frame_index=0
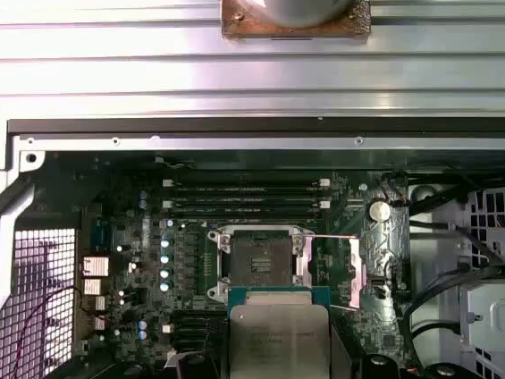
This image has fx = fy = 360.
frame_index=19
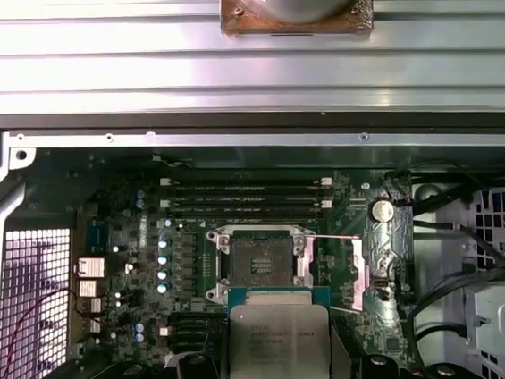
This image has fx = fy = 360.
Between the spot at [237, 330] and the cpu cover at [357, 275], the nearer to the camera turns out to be the spot at [237, 330].
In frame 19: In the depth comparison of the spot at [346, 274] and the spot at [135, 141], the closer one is the spot at [135, 141].
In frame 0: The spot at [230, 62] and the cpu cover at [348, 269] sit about 24.4 cm from each other.
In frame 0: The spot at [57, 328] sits 28.7 cm from the camera.
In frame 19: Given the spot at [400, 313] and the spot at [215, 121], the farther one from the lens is the spot at [400, 313].
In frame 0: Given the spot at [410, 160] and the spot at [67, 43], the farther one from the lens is the spot at [67, 43].
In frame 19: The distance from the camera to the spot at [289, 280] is 32.6 cm.
